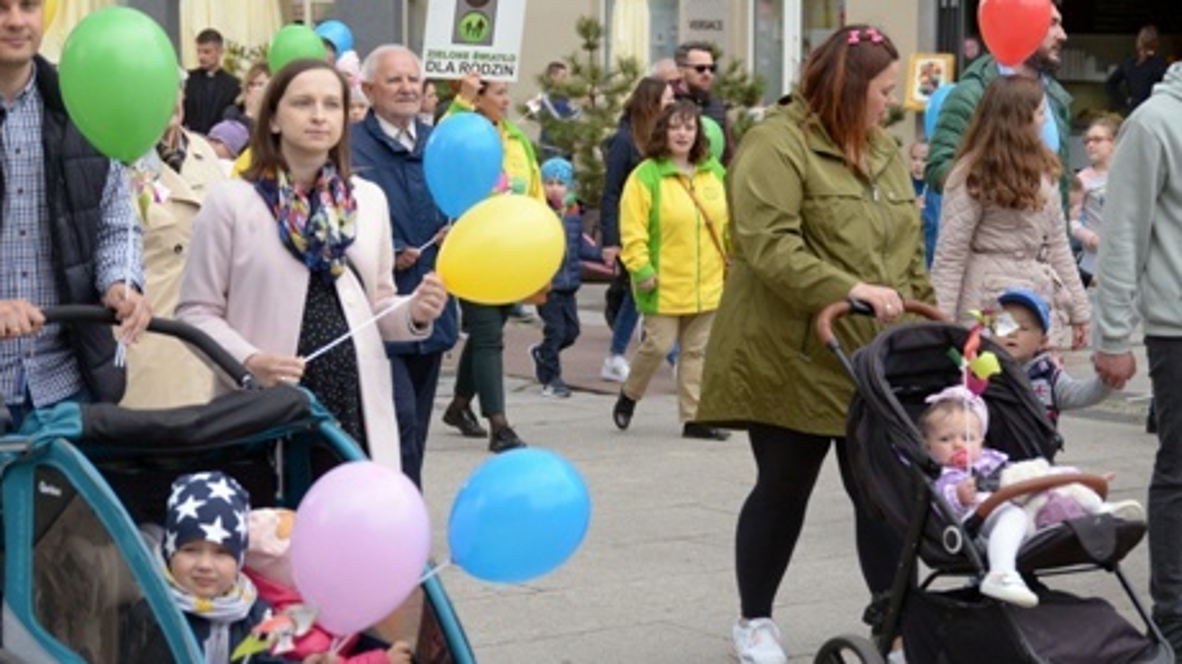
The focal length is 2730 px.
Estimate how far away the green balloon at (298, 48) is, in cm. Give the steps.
Edge pixels: (266, 63), (328, 47)
Actual size ≈ 27.9 cm
Size in the image = √((328 - 266)² + (63 - 47)²) = 64 px
Distance from the camera = focal length × actual size / size in the image = 2730 × 27.9 / 64 = 1190.1 cm
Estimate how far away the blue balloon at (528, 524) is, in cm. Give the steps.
Edge pixels: (448, 516), (592, 516)
Actual size ≈ 29.3 cm
Size in the image = 592 - 448 = 144 px
Distance from the camera = focal length × actual size / size in the image = 2730 × 29.3 / 144 = 555.5 cm
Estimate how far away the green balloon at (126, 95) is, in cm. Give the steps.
Edge pixels: (124, 6), (125, 165)
Actual size ≈ 36.6 cm
Size in the image = √((125 - 124)² + (165 - 6)²) = 159 px
Distance from the camera = focal length × actual size / size in the image = 2730 × 36.6 / 159 = 628.4 cm
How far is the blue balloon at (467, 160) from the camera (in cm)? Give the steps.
Edge pixels: (455, 113), (455, 221)
Actual size ≈ 32.6 cm
Size in the image = 221 - 113 = 108 px
Distance from the camera = focal length × actual size / size in the image = 2730 × 32.6 / 108 = 824.1 cm
